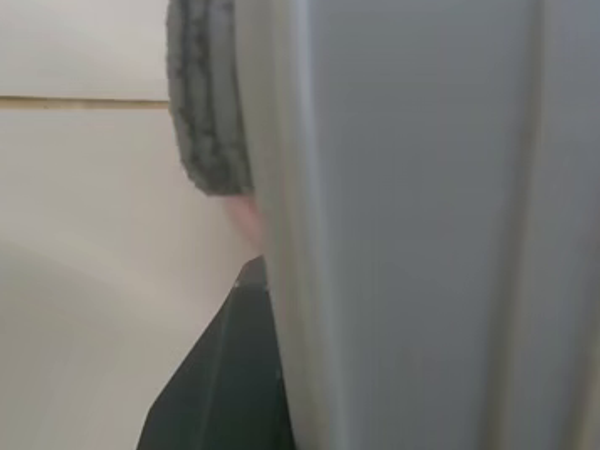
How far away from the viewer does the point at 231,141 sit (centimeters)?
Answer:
6.1 centimeters
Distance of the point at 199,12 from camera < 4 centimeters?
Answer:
no
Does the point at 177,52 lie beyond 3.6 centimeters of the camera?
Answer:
yes
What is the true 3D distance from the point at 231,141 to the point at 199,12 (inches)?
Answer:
0.5 inches
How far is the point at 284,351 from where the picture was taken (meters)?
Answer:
0.057 meters
